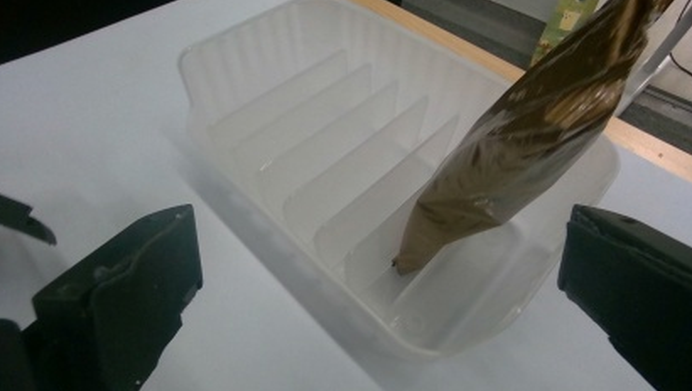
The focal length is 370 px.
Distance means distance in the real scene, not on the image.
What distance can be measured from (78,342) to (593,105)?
0.407 feet

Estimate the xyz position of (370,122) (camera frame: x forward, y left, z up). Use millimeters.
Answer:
(267, -18, 53)

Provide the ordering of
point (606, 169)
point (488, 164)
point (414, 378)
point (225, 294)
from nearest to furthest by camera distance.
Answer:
1. point (488, 164)
2. point (606, 169)
3. point (414, 378)
4. point (225, 294)

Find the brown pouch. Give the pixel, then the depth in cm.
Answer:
(522, 137), 11.3 cm

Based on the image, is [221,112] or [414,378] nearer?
[414,378]

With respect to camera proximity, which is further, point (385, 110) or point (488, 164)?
point (385, 110)

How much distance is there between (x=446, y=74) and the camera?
0.240 metres

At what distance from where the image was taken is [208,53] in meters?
0.242

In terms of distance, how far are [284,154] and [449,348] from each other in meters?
0.151

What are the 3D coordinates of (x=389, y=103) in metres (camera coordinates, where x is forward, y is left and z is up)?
(0.270, -0.032, 0.068)

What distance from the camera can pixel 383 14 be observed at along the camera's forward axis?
1.514ft

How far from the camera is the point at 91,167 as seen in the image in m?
0.292

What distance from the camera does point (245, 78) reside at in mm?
268

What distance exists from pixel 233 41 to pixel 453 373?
253mm

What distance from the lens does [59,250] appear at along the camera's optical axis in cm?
25.0

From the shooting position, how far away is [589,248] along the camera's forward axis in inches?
3.04

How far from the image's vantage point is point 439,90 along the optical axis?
0.811 feet
